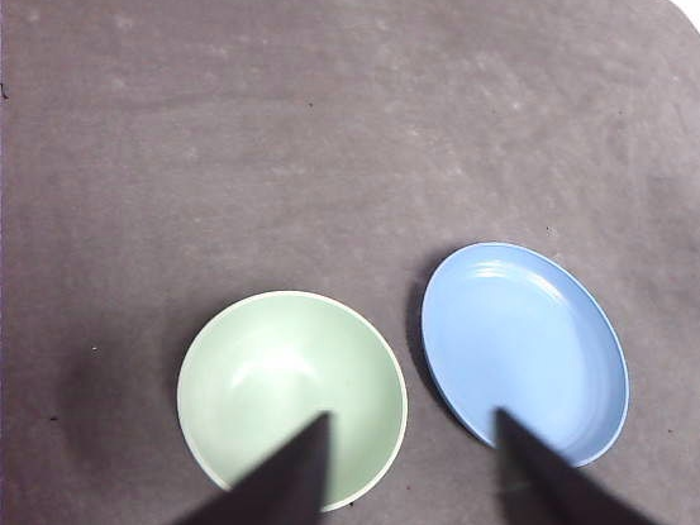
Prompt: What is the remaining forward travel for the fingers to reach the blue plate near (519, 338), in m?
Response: 0.346 meters

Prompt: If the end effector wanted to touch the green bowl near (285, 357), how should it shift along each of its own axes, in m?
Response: 0.090 meters to the left, 0.113 meters down, 0.251 meters forward

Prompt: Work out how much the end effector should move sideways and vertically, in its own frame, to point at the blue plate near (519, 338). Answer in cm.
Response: 9.0 centimeters to the right, 14.4 centimeters down

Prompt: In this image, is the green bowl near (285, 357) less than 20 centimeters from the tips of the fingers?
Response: no

